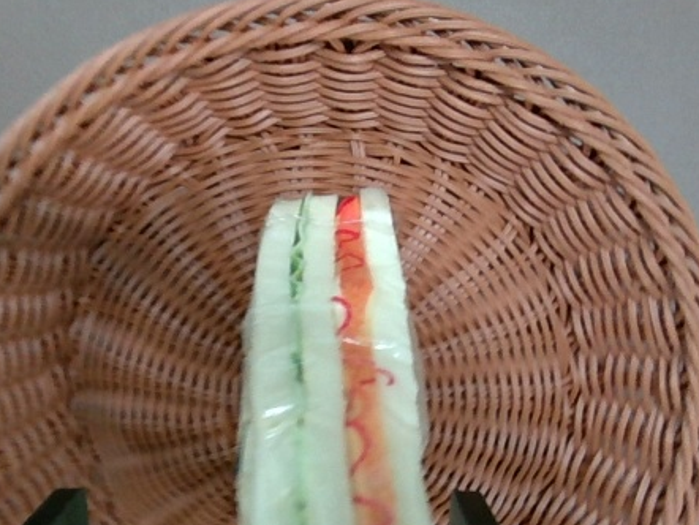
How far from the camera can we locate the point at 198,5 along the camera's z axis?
0.833 ft

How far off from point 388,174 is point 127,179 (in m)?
0.10

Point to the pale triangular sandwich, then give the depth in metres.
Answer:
(331, 408), 0.172 metres

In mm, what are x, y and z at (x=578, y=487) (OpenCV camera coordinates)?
(96, 95, 257)

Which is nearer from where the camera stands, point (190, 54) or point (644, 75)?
point (190, 54)

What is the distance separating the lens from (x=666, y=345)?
0.755ft

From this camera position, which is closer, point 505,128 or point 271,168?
point 505,128

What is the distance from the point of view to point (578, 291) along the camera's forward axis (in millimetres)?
254

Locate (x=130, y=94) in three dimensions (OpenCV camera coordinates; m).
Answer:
(-0.074, -0.057, 0.208)

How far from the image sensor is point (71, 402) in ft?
0.84

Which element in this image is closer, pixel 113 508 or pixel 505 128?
pixel 505 128

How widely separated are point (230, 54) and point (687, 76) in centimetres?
18.7

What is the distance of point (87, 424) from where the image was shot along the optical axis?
0.26 m

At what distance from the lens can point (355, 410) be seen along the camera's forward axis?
172 mm

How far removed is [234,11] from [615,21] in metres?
0.16

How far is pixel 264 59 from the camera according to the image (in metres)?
0.21

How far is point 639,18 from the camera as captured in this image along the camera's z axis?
0.854ft

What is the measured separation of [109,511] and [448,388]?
16.0 centimetres
